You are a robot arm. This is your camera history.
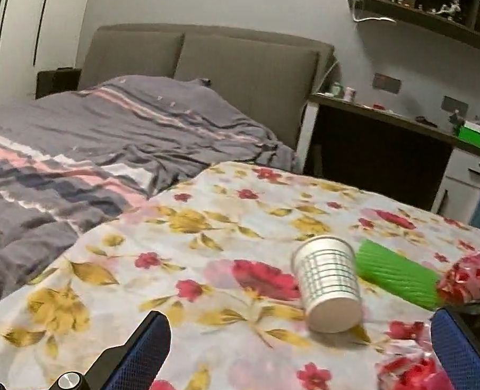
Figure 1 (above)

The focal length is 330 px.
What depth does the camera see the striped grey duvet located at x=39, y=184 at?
About 28.6 inches.
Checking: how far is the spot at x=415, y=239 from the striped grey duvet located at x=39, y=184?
Around 34.3 inches, point to point.
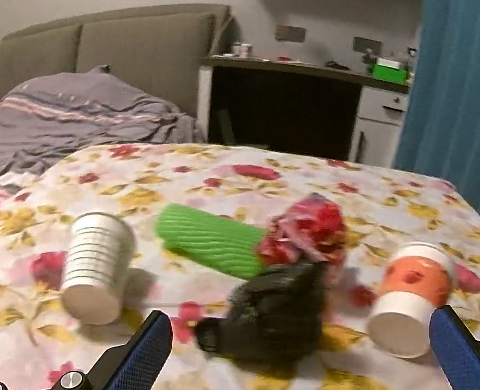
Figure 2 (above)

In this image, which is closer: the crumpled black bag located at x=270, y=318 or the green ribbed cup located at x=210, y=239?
The closer one is the crumpled black bag.
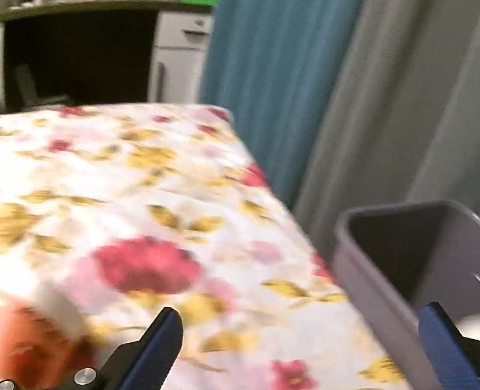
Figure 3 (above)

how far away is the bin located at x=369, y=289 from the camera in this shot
Somewhere near 8.7 inches.
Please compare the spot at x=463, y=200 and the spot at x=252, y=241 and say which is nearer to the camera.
Closer: the spot at x=252, y=241
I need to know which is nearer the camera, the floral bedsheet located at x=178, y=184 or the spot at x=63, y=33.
Going with the floral bedsheet located at x=178, y=184.
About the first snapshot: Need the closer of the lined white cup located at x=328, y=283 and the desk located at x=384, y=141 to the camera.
The nearer one is the lined white cup.
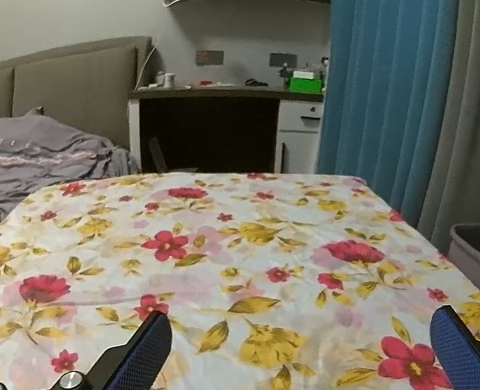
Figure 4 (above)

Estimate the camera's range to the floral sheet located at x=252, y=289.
Looks like 14.4 inches.
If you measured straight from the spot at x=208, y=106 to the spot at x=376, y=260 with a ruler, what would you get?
Looks like 56.4 inches.
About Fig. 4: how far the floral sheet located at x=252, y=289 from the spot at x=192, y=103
Looks like 58.7 inches.
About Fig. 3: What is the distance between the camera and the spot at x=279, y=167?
Roughly 24.0 inches from the viewpoint.
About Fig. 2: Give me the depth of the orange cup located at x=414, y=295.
Looks like 8.0 inches.
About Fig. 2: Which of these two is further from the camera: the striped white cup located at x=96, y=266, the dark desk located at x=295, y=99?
I think the dark desk.
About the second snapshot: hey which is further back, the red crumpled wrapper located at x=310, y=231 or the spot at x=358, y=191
The spot at x=358, y=191 sits farther back.
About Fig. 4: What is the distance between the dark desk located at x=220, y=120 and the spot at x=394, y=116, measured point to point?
I get 40.6 inches.
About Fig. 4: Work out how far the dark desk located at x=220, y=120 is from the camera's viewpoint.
Somewhere near 66.9 inches.
